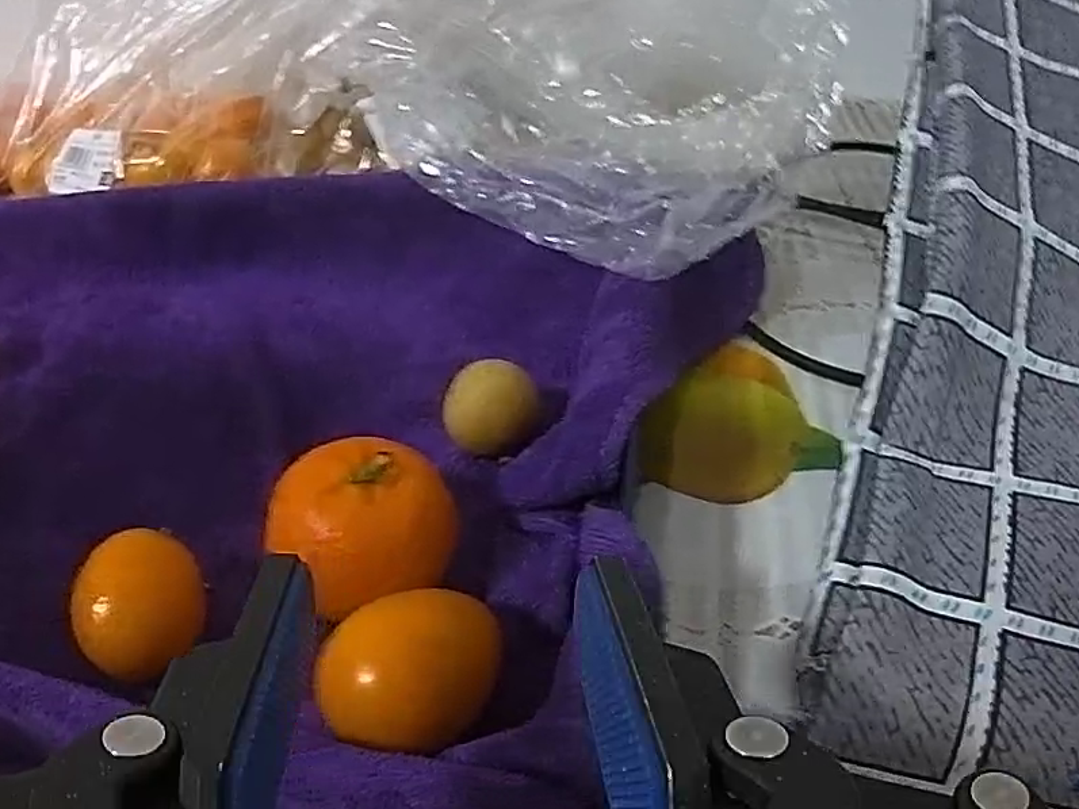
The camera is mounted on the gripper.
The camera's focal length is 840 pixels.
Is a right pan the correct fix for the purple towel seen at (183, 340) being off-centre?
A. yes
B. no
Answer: B.
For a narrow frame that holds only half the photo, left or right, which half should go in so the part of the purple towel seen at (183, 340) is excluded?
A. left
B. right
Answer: B.
